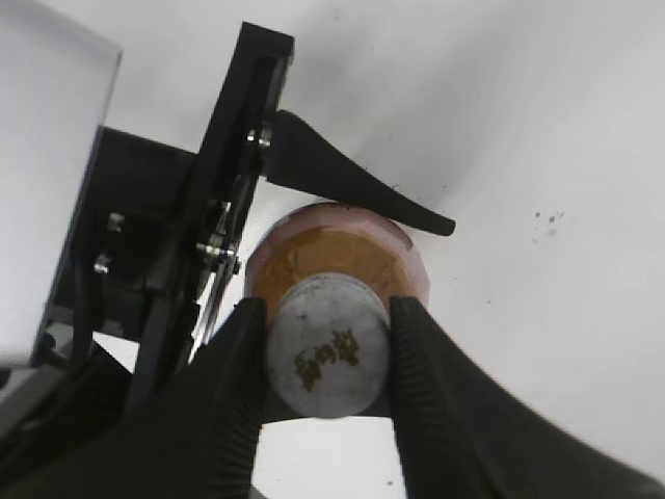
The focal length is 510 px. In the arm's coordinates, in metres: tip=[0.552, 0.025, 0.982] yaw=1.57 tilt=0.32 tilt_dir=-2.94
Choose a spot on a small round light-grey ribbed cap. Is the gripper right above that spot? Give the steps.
Small round light-grey ribbed cap: at (327, 357)
Going straight down, the gripper lands at: (330, 337)
Offset right in the image ~ 0.001 m
Offset up in the image ~ 0.000 m
Image right, in the arm's axes = (cos(yaw), sin(yaw)) = (cos(1.57), sin(1.57)) = (0.001, 1.000)
Image up, in the arm's axes = (-sin(yaw), cos(yaw)) = (-1.000, 0.001)
Move = offset right * image right + offset up * image up = 0.001 * (0.001, 1.000) + 0.000 * (-1.000, 0.001) = (0.000, 0.001) m
Target = tip + move = (0.552, 0.025) + (0.000, 0.001) = (0.552, 0.026) m
Length of the move = sqrt(0.000**2 + 0.001**2) = 0.001 m
Lined up (within 0.02 m)? 0.001 < 0.02, so yes
